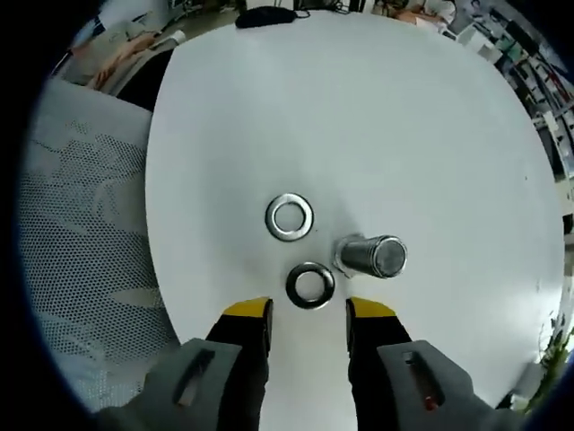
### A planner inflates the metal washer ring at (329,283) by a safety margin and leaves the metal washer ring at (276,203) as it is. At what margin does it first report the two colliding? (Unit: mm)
17

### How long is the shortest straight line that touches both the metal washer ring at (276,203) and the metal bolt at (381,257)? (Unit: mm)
23

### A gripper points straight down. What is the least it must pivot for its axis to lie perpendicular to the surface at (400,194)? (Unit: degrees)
0

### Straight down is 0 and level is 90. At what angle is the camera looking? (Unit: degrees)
10

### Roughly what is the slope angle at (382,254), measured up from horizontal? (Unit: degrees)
11

